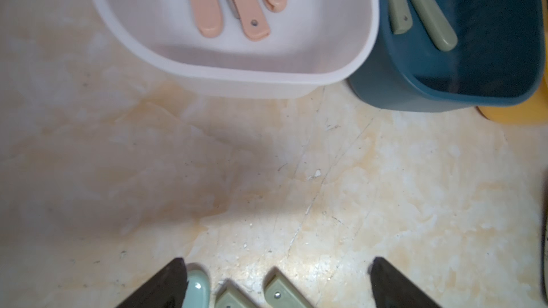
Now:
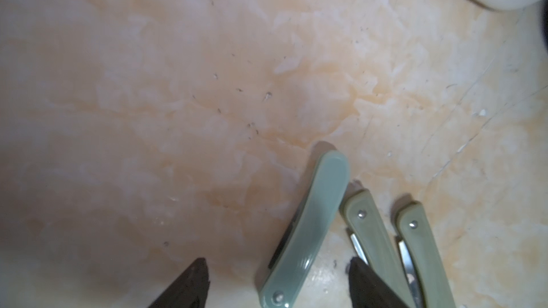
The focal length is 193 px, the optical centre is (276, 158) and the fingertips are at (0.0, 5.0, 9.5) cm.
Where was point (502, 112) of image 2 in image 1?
[335, 164]
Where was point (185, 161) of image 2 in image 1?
out of view
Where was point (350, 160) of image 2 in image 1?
[212, 266]
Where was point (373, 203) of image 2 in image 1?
[239, 293]
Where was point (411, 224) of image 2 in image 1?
[277, 294]
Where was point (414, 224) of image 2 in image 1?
[278, 293]
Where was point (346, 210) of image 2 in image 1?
out of view
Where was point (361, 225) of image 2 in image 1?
out of view
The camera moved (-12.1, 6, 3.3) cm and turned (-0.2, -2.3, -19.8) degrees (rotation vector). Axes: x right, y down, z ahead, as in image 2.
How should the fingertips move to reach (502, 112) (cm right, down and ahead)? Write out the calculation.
Match in image 1: (335, 164)
Lens distortion: small
With the camera's turn undone = (335, 164) rotated by (0.2, 2.3, 19.8) degrees = (338, 185)
Disparity in x = 338 - 502 = -164 px
Pixels from centre = 338 - 276 = 62 px
Depth = (focal length · move right - pixels from centre · move ahead) / disparity = (193 · (-12.1) - 62 · 3.3) / (-164) = (-2335.3 - 204.6) / (-164) = -2539.9 / (-164) = 15.5 cm
Right of the camera ≈ 18.2 cm
Down from the camera ≈ -3.5 cm
From the fingertips = (right, down, depth) - fingertips = (18.2, -3.5, 15.5) - (0.0, 5.0, 9.5) = (18.2, -8.5, 6.0) cm
Would closing now pinch that exact spot? no
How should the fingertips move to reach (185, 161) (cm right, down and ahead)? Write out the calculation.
Match in image 1: out of view, so can't triangulate
Estimated depth ≈ 10.9 cm
Right of the camera = (x - centre x) · depth / focal length = (185 - 276) · 10.9 / 193 = -5.1 cm
Down from the camera = (y - centre y) · depth / focal length = (161 - 158) · 10.9 / 193 = 0.2 cm
From the fingertips = (right, down, depth) - fingertips = (-5.1, 0.2, 10.9) - (0.0, 5.0, 9.5) = (-5.1, -4.8, 1.4) cm
Would closing now pinch that exact spot? no
